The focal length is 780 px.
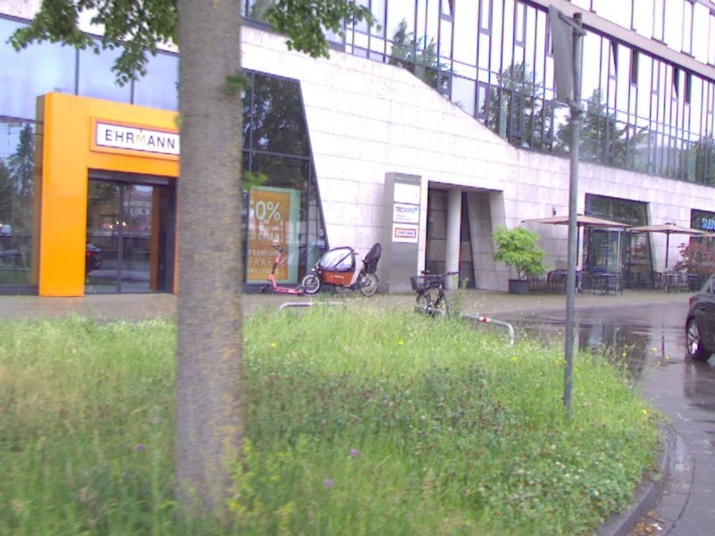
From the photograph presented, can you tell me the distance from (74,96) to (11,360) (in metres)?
9.88

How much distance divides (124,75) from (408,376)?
3.74 metres

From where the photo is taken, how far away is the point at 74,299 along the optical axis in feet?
49.4

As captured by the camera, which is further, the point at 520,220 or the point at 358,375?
the point at 520,220

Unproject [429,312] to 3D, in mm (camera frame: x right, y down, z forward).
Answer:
(1075, 643, 11798)

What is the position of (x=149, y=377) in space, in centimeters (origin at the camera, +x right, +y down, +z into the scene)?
(-178, 91, 656)

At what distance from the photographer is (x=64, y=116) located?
15530 millimetres

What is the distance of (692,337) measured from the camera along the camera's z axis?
12.1 meters

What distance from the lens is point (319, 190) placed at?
68.6 ft

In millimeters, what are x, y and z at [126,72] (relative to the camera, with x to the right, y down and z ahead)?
(-2093, -1696, 6881)

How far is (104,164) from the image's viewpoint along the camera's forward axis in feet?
53.0

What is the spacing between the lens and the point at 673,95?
119 ft

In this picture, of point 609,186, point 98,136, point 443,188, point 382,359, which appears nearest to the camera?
point 382,359

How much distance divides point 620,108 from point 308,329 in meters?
26.9

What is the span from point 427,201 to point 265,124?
13641 mm

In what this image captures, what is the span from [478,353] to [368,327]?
224 cm

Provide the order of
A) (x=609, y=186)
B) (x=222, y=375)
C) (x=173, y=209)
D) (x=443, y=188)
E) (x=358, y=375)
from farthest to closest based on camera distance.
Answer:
(x=609, y=186) → (x=443, y=188) → (x=173, y=209) → (x=358, y=375) → (x=222, y=375)

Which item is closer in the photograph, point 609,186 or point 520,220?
point 520,220

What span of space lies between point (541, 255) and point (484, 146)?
393cm

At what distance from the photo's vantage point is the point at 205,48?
3243mm

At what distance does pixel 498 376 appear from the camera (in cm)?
727

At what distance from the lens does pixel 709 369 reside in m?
10.6

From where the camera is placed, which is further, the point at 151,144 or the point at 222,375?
the point at 151,144
